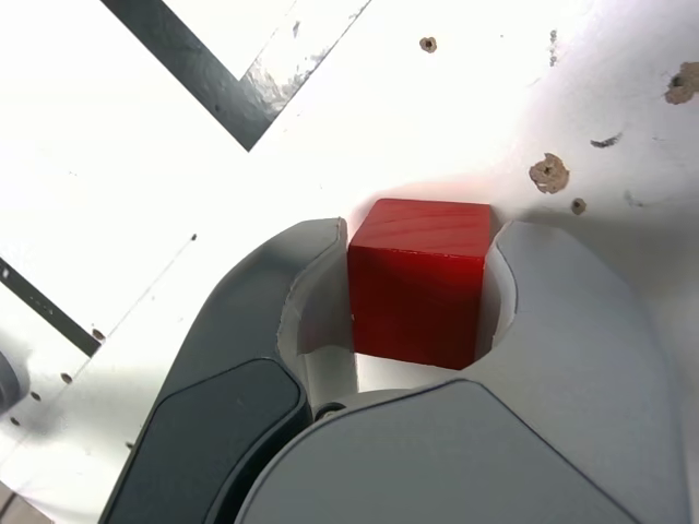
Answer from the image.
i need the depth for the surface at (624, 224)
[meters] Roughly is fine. 0.14 meters
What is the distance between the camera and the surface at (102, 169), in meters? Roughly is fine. 0.19 meters
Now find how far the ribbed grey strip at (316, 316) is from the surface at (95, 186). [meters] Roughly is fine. This photo doesn't show any ribbed grey strip.
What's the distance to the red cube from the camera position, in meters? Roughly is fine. 0.12 meters
